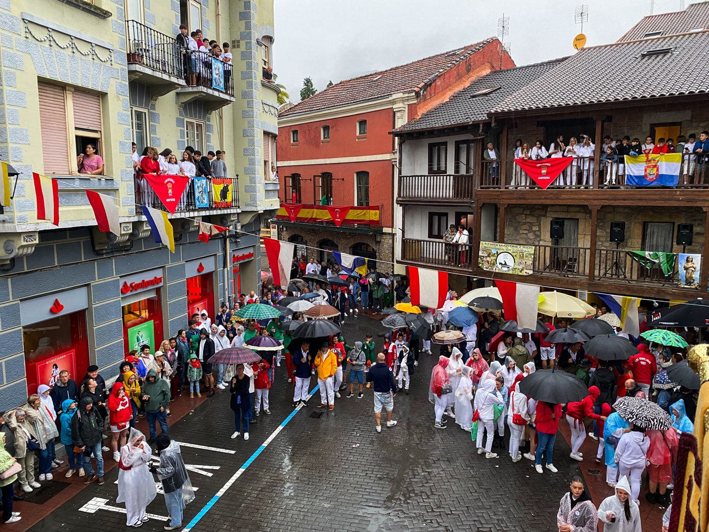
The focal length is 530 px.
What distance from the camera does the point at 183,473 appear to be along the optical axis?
8.81 metres

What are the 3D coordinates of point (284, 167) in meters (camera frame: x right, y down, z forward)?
(-4.76, -6.69, 36.38)

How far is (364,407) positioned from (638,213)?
12.3 m

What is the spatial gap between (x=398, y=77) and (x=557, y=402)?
25.5m

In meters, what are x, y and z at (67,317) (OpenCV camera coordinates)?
(-6.81, 1.22, 12.70)

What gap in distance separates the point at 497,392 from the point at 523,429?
899 mm

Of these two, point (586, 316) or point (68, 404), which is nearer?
point (68, 404)

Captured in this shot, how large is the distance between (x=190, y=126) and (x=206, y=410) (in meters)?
9.87

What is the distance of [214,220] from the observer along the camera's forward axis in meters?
19.3

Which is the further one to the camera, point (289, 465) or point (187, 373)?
point (187, 373)

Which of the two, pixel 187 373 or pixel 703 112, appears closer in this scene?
pixel 187 373

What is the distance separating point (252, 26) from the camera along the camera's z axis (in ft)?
65.7

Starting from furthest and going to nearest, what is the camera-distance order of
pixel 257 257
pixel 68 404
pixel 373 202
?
pixel 373 202, pixel 257 257, pixel 68 404

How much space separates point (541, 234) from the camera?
21469 mm

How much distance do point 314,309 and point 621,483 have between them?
10.9 m

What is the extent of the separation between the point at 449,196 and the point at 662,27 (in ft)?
51.5

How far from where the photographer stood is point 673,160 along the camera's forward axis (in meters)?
16.7

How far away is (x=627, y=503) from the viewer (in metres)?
7.08

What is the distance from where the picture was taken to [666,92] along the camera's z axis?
1673 centimetres

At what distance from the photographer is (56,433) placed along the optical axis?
1023cm

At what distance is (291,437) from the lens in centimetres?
1234

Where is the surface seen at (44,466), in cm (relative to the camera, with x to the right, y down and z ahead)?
(-598, 386, 1030)

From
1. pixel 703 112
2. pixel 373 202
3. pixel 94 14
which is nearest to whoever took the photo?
pixel 94 14
